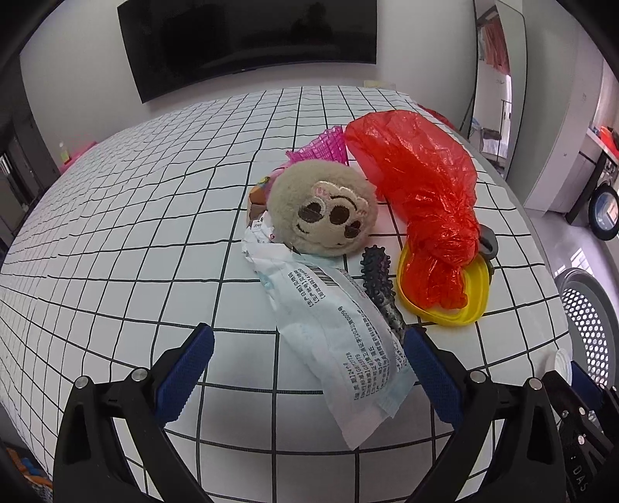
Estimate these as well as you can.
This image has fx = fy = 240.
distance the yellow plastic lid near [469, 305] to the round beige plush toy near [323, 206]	5 inches
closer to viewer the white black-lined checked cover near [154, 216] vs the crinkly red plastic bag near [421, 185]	the crinkly red plastic bag
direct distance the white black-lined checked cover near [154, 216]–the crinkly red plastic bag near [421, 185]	10 inches
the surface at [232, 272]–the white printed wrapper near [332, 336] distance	4 inches
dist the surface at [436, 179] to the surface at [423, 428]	6 inches
